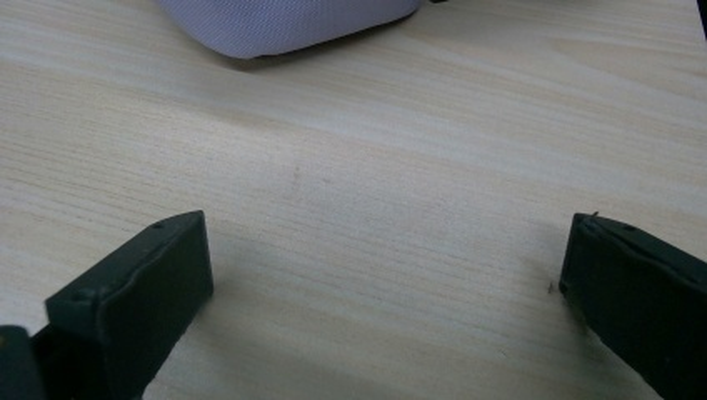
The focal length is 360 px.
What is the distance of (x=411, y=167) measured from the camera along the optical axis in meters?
0.117

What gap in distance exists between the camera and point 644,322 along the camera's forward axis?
0.067 meters

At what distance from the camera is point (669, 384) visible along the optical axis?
2.49 inches

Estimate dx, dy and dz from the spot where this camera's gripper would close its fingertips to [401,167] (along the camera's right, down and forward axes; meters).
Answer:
(0.007, -0.019, 0.004)

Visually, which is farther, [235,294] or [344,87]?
[344,87]

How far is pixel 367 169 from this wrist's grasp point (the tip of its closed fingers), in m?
0.019

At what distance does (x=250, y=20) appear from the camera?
11.7cm

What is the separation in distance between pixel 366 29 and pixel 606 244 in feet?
0.382

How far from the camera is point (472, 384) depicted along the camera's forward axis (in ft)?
0.292

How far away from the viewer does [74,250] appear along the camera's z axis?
0.103 meters

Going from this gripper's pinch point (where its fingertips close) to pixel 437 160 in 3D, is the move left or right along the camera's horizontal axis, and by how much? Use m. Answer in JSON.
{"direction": "right", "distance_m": 0.019}

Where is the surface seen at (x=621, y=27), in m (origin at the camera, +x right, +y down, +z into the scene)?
(0.111, -0.072, 0.148)

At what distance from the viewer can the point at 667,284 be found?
6.2cm

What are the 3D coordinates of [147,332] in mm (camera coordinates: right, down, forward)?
(-35, 23, 62)

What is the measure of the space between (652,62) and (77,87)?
217mm

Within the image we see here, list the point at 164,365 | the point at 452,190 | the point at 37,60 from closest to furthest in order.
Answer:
the point at 164,365 < the point at 452,190 < the point at 37,60

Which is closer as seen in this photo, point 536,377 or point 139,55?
point 536,377

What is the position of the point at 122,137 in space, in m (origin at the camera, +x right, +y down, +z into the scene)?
(-0.077, -0.021, 0.121)

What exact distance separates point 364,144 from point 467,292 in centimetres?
5.6

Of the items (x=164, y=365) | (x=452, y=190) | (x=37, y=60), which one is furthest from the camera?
(x=37, y=60)

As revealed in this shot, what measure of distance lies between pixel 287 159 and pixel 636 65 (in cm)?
13.8

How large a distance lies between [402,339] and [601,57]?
0.133 metres

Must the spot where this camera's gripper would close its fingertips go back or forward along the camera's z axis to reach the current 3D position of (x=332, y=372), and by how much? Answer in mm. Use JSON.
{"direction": "back", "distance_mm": 22}

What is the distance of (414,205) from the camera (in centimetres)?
11.1

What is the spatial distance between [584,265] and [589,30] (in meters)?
0.117

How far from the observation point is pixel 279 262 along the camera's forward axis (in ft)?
0.336
